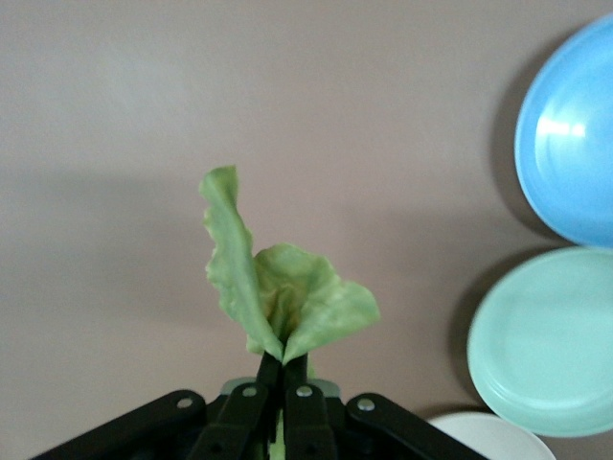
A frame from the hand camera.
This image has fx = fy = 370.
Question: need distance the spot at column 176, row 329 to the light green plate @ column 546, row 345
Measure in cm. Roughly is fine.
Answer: 38 cm

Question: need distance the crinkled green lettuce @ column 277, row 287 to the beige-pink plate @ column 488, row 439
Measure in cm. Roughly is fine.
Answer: 37 cm

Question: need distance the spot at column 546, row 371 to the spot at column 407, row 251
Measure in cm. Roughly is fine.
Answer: 19 cm

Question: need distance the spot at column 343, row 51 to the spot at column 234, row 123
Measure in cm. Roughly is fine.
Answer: 12 cm

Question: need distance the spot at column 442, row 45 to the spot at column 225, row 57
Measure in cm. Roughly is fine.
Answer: 20 cm

